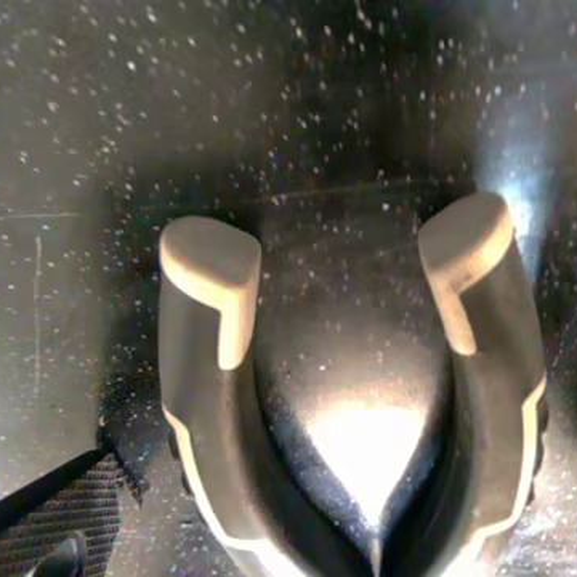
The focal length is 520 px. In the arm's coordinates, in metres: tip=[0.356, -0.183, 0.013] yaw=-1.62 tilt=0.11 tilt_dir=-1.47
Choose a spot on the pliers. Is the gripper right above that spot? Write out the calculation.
Pliers: pixel (488, 401)
Going straight down, the gripper lands at: (357, 477)
Gap right in the image: about 0.018 m
Gap up in the image: about 0.029 m
Image right, in the arm's axes = (cos(yaw), sin(yaw)) = (cos(-1.62), sin(-1.62)) = (-0.049, -0.999)
Image up, in the arm's axes = (-sin(yaw), cos(yaw)) = (0.999, -0.049)
Move = gap right * image right + gap up * image up = 0.018 * (-0.049, -0.999) + 0.029 * (0.999, -0.049) = (0.028, -0.019) m
New position = tip + move = (0.356, -0.183) + (0.028, -0.019) = (0.384, -0.202) m
Distance to move = sqrt(0.028^2 + (-0.019)^2) = 0.034 m
Lined up (within 0.02 m)? 0.034 >= 0.02, so no
